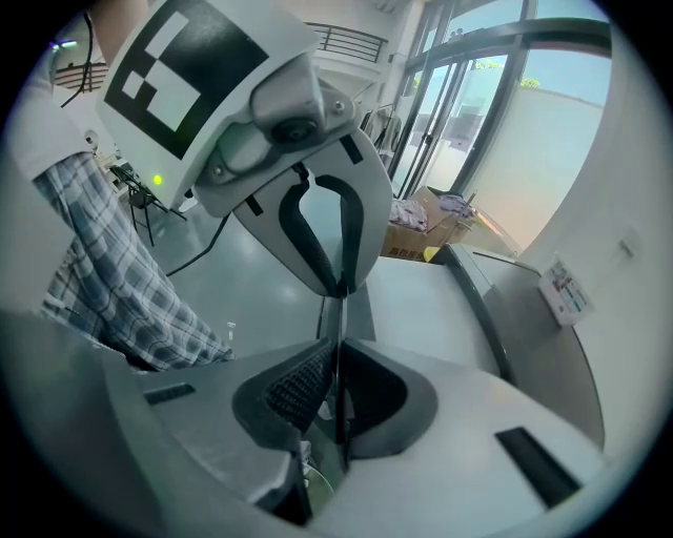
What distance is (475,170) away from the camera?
111.1 centimetres

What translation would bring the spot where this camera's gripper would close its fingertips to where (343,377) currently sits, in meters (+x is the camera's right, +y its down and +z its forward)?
(0.009, 0.018, -0.019)

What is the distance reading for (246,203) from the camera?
107 mm

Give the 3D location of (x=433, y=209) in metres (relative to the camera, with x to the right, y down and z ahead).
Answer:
(0.729, -0.425, 1.089)

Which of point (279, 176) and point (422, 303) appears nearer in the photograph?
point (279, 176)

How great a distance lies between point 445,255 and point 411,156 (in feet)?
9.374

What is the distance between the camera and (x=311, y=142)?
82 mm

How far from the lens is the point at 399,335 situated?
15.7cm

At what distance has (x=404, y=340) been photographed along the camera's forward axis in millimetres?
154

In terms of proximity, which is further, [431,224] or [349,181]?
[431,224]

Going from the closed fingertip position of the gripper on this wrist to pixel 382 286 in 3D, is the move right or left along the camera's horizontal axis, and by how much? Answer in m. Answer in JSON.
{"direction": "right", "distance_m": 0.062}

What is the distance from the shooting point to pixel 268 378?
1.67 inches

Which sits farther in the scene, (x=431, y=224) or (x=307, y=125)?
(x=431, y=224)

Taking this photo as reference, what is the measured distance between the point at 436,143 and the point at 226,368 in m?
2.649

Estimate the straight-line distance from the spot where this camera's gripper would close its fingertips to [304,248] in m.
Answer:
0.073

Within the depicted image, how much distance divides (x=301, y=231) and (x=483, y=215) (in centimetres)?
168.3

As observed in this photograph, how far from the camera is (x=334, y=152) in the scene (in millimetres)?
97

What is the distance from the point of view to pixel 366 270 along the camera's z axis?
135 millimetres

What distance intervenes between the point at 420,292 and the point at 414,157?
9.147 feet

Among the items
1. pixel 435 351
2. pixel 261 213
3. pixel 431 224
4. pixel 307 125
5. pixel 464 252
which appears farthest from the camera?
pixel 431 224

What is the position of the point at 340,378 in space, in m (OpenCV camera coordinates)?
(0.000, 0.073, 0.087)

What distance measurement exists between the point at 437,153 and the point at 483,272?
2.316 m

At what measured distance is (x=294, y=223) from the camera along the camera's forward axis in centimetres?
12.5

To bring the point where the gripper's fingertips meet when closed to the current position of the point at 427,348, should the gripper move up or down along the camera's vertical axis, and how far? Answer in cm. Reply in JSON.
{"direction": "down", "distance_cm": 4.1}

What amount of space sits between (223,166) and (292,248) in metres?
0.081

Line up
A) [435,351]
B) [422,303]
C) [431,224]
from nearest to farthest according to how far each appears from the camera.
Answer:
1. [435,351]
2. [422,303]
3. [431,224]

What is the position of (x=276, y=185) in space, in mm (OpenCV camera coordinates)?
(-47, -58, 105)
